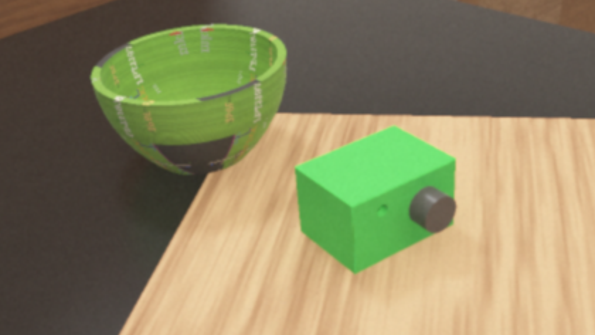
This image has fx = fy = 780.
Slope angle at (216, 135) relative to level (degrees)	71°
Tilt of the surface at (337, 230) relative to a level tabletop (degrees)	90°
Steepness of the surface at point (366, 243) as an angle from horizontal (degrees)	90°
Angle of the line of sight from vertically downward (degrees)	59°
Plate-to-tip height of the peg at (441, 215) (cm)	1.1 cm
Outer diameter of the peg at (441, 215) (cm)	1.9 cm
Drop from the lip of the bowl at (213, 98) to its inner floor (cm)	5.0 cm
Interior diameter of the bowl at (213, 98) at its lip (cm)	9.9 cm
